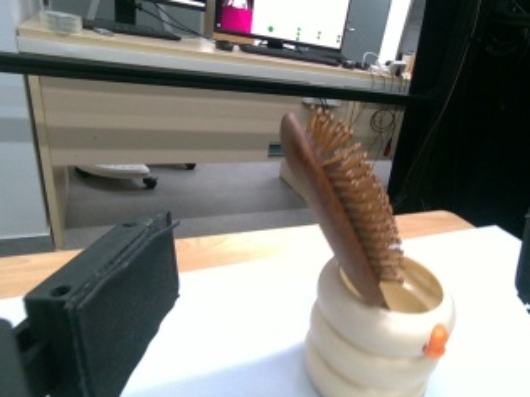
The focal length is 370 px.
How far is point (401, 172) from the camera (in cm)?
156.0
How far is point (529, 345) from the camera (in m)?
0.38
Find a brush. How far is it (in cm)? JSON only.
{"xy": [339, 185], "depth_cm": 18.7}
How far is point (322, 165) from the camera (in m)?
0.18
